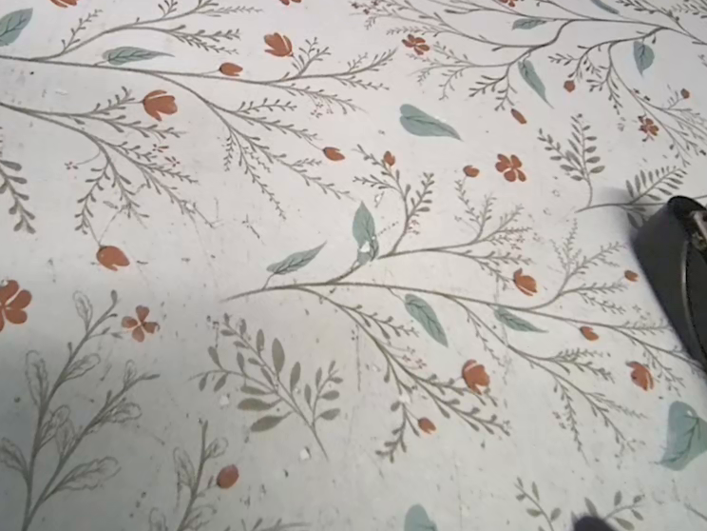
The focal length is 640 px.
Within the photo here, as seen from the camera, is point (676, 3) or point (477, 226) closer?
point (477, 226)

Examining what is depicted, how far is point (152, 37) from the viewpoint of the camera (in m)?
0.281

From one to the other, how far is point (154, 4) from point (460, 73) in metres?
0.165

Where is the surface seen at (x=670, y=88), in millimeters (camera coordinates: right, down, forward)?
(186, -102, 414)

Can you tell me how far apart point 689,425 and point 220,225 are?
0.666 ft

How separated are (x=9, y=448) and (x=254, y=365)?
83mm

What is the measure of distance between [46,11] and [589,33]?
0.321 metres

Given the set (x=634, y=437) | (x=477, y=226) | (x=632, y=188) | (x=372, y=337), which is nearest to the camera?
(x=372, y=337)

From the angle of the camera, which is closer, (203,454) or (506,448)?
(203,454)

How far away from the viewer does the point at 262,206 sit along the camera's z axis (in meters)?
0.262

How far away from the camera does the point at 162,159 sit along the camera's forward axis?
25.4 centimetres

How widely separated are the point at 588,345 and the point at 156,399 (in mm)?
181

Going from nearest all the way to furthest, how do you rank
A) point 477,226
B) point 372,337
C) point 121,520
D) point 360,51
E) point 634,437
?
point 121,520 → point 372,337 → point 634,437 → point 477,226 → point 360,51

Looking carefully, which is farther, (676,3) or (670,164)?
(676,3)

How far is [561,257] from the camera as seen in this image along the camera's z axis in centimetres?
31.2

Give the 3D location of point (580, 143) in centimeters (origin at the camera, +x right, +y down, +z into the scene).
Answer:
(11.6, -6.2, 35.7)

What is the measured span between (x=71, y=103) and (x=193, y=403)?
0.420 ft

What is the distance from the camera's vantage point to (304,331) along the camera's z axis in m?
0.243

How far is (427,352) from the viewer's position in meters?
0.260

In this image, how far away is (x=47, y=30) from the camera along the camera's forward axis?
260 mm

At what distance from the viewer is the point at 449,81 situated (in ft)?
1.128

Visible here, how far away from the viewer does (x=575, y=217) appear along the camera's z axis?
12.93 inches

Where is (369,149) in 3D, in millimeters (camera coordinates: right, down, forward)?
(6, -51, 299)
